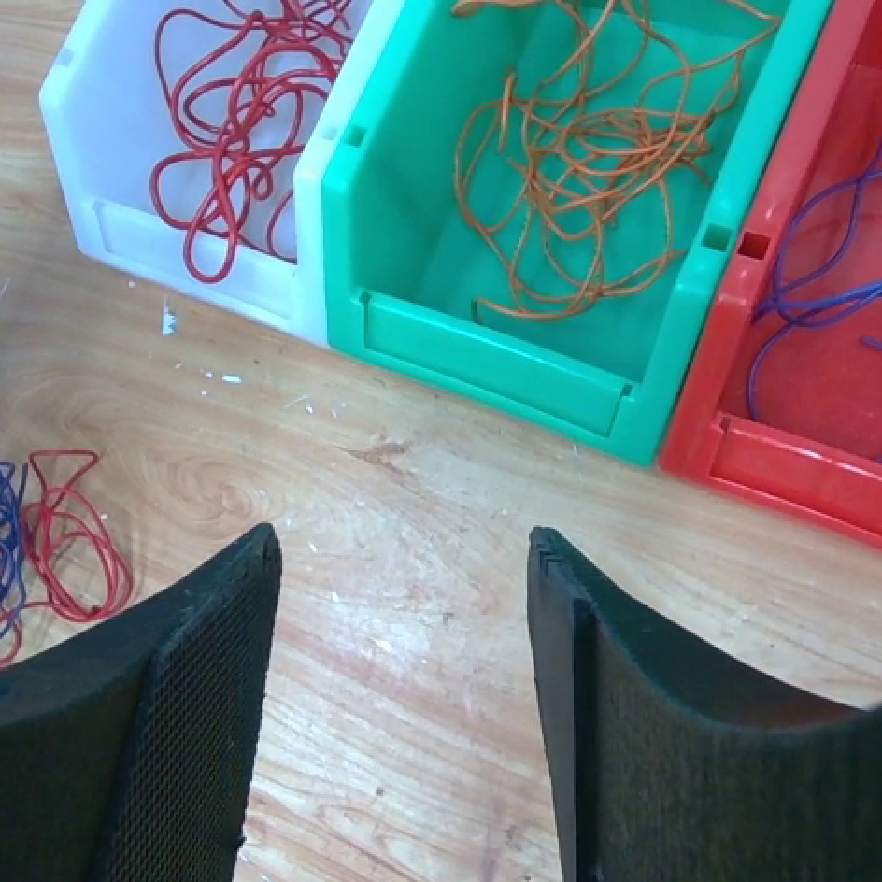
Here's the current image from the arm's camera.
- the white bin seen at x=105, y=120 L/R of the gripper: left
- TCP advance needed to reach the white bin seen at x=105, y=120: 0.203 m
